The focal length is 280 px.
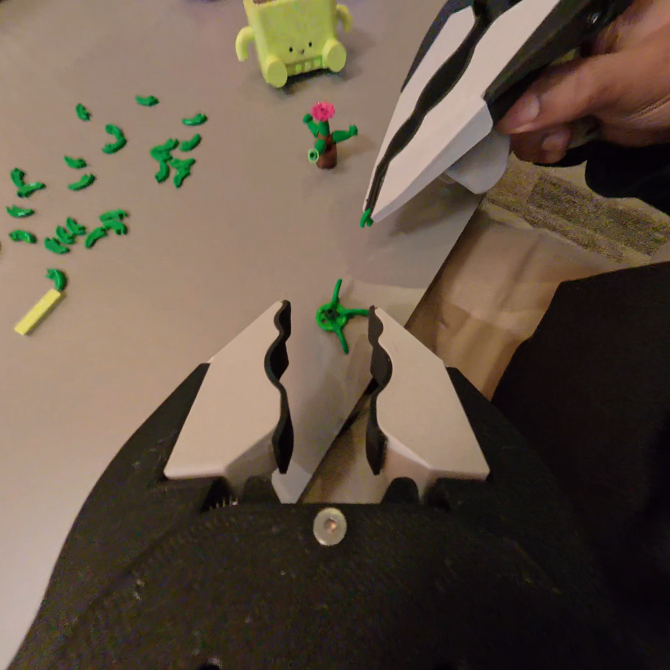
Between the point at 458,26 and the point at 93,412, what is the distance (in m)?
0.276

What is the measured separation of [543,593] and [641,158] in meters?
0.240

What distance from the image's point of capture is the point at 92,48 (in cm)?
26.0

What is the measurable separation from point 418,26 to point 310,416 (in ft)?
1.143

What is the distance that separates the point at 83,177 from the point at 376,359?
0.259 meters

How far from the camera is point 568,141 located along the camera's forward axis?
0.158 meters

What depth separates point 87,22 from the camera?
27.3 centimetres

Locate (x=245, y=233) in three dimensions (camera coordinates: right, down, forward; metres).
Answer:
(-0.061, -0.070, 0.193)

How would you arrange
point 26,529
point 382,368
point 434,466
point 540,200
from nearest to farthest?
point 434,466 → point 382,368 → point 26,529 → point 540,200

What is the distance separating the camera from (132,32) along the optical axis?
0.265 m

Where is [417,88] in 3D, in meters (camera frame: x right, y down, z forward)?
(0.042, -0.126, 0.144)

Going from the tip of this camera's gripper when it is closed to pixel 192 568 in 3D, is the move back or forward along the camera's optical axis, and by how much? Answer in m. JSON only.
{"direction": "back", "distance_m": 0.108}

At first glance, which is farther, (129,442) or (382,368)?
(382,368)

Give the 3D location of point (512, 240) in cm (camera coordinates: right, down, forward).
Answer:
(12.4, -6.6, 19.6)

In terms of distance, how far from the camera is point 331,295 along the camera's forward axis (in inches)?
6.98

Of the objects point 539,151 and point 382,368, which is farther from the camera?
point 539,151

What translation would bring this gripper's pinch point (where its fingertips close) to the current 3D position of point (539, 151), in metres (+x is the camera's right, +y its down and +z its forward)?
(0.122, -0.095, 0.014)

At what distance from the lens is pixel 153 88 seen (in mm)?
241

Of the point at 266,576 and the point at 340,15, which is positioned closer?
the point at 266,576

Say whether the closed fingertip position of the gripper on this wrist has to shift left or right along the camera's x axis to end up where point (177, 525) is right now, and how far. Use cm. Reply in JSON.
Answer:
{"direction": "left", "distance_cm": 3.0}

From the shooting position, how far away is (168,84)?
0.242 metres

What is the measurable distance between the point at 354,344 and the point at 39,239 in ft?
0.764

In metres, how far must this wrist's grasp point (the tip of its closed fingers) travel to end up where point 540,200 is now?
1.223

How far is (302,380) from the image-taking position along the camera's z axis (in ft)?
0.530

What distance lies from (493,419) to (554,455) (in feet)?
0.248

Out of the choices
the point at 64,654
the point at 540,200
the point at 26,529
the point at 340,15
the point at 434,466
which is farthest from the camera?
the point at 540,200

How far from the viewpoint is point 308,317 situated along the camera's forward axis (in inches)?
6.83
